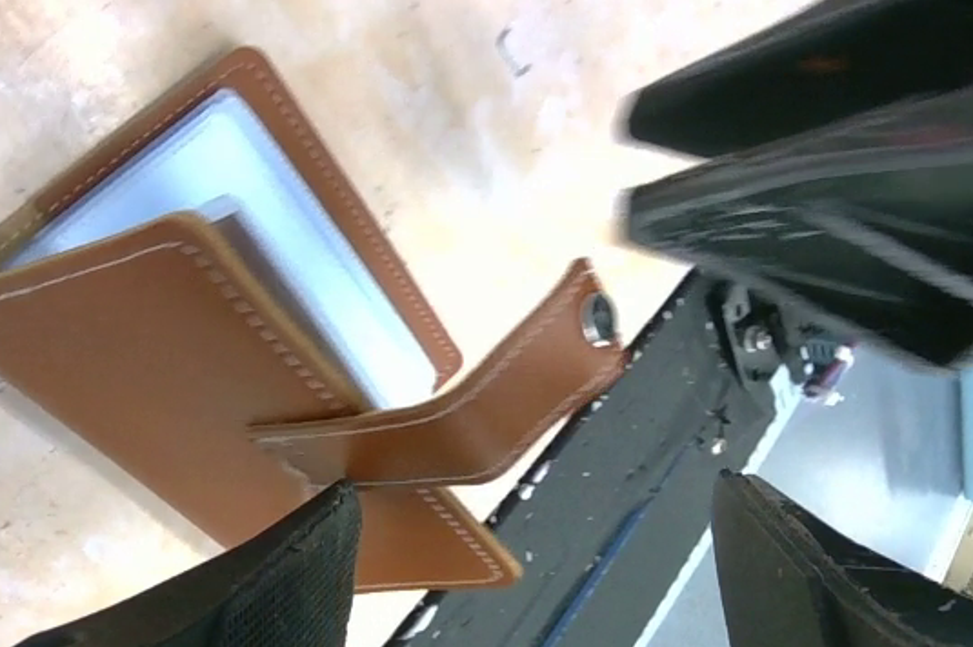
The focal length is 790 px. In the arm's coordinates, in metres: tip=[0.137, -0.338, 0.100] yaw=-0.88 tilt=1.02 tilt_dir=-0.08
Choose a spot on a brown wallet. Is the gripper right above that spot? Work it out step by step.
Brown wallet: pixel (142, 333)
Going straight down, the gripper lands at: (296, 417)
Error right in the image ≈ -0.055 m
Error up in the image ≈ 0.032 m
Image right, in the arm's axes = (cos(yaw), sin(yaw)) = (cos(-0.88), sin(-0.88)) = (0.637, -0.771)
Image up, in the arm's axes = (-sin(yaw), cos(yaw)) = (0.771, 0.637)
Move = error right · image right + error up · image up = -0.055 · (0.637, -0.771) + 0.032 · (0.771, 0.637) = (-0.010, 0.063) m
New position = tip + move = (0.137, -0.338) + (-0.010, 0.063) = (0.127, -0.275) m
Distance to move = √((-0.010)² + 0.063²) = 0.064 m
Lined up (within 0.02 m)? 0.064 ≥ 0.02, so no
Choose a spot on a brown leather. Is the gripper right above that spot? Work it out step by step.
Brown leather: pixel (453, 438)
Going straight down, the gripper lands at: (296, 417)
Error right in the image ≈ -0.026 m (as if seen from straight overhead; perspective puts the point's pixel right of the landing spot)
Error up in the image ≈ 0.017 m (as if seen from straight overhead; perspective puts the point's pixel below the landing spot)
Image right, in the arm's axes = (cos(yaw), sin(yaw)) = (cos(-0.88), sin(-0.88)) = (0.637, -0.771)
Image up, in the arm's axes = (-sin(yaw), cos(yaw)) = (0.771, 0.637)
Move = error right · image right + error up · image up = -0.026 · (0.637, -0.771) + 0.017 · (0.771, 0.637) = (-0.003, 0.031) m
New position = tip + move = (0.137, -0.338) + (-0.003, 0.031) = (0.134, -0.307) m
Distance to move = √((-0.003)² + 0.031²) = 0.031 m
Lined up (within 0.02 m)? 0.031 ≥ 0.02, so no
